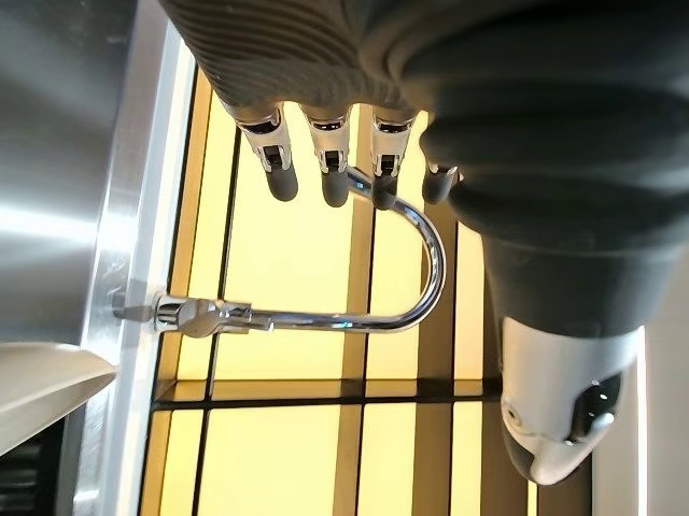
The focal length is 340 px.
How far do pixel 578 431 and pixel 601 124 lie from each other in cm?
7.5

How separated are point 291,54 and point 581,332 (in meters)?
0.080

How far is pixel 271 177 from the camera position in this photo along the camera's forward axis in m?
0.174

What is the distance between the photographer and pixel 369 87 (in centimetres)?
7.8

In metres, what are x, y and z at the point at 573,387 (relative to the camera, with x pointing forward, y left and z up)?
(0.079, -0.052, -0.026)

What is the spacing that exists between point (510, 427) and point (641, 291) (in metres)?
0.057

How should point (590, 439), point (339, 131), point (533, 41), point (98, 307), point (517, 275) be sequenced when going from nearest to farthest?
point (533, 41) < point (517, 275) < point (590, 439) < point (339, 131) < point (98, 307)

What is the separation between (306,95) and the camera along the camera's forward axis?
0.083 m

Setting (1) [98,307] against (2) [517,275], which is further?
(1) [98,307]

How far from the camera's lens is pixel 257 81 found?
0.078 metres

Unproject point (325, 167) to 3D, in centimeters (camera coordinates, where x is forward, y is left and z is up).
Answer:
(17.3, 1.3, 5.6)

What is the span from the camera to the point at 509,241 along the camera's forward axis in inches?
2.60

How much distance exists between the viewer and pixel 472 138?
2.06 inches

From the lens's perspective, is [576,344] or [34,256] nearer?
[576,344]

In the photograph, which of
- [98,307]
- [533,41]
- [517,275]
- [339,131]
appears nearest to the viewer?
[533,41]

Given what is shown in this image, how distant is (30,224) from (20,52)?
0.565 ft

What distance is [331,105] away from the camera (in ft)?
0.286

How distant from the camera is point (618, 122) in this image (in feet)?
0.156

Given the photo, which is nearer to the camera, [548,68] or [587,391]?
[548,68]

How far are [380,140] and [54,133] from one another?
14.62 inches

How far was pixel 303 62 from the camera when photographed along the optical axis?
6.7cm

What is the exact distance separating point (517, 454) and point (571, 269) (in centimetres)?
8.2

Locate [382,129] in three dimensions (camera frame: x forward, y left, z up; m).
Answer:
(0.129, -0.012, 0.056)
